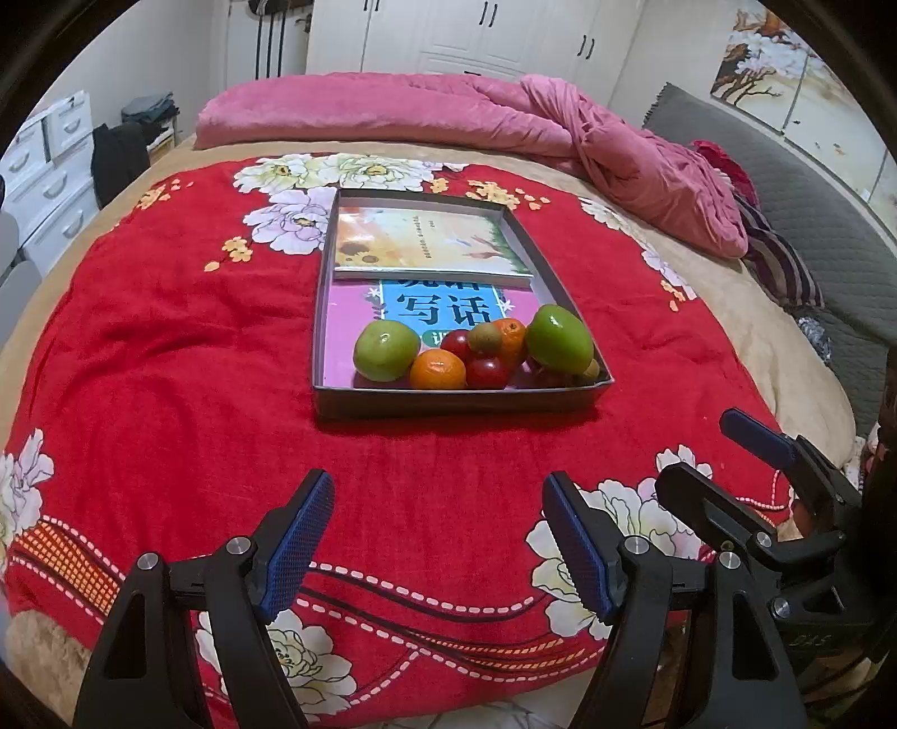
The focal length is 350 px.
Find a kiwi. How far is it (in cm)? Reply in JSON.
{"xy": [484, 340], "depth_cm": 23.9}
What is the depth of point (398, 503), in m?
0.202
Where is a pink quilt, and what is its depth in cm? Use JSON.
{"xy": [456, 115], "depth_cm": 61.5}
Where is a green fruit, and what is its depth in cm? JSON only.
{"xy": [387, 347], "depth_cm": 22.1}
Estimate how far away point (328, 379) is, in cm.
23.8
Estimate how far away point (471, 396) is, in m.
0.225
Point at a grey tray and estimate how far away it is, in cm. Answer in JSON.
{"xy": [337, 403], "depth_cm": 21.1}
